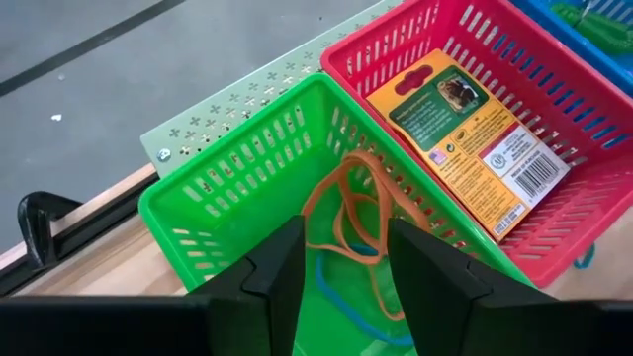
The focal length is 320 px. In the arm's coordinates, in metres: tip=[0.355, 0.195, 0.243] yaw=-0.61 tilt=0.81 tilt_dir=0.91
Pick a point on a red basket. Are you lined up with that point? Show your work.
Red basket: pixel (570, 105)
Going straight down, the gripper lands at: (329, 278)
Gap right in the picture ≈ 0.138 m
Gap up in the picture ≈ 0.088 m
Picture right, in the arm's axes = (cos(yaw), sin(yaw)) = (cos(-0.61), sin(-0.61)) = (0.820, -0.573)
Picture up, in the arm's axes = (-sin(yaw), cos(yaw)) = (0.573, 0.820)
Move = gap right * picture right + gap up * picture up = 0.138 * (0.820, -0.573) + 0.088 * (0.573, 0.820) = (0.164, -0.007) m
New position = tip + move = (0.355, 0.195) + (0.164, -0.007) = (0.519, 0.188) m
Length of the move = sqrt(0.164^2 + (-0.007)^2) = 0.164 m
Lined up (within 0.02 m)? 0.164 >= 0.02, so no
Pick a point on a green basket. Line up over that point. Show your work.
Green basket: pixel (214, 208)
Going straight down, the gripper lands at: (329, 278)
Gap right in the picture ≈ -0.069 m
Gap up in the picture ≈ 0.037 m
Picture right, in the arm's axes = (cos(yaw), sin(yaw)) = (cos(-0.61), sin(-0.61)) = (0.820, -0.573)
Picture up, in the arm's axes = (-sin(yaw), cos(yaw)) = (0.573, 0.820)
Move = gap right * picture right + gap up * picture up = -0.069 * (0.820, -0.573) + 0.037 * (0.573, 0.820) = (-0.035, 0.070) m
New position = tip + move = (0.355, 0.195) + (-0.035, 0.070) = (0.320, 0.265) m
Length of the move = sqrt((-0.035)^2 + 0.070^2) = 0.078 m
Lined up already (within 0.02 m)? 0.078 >= 0.02, so no
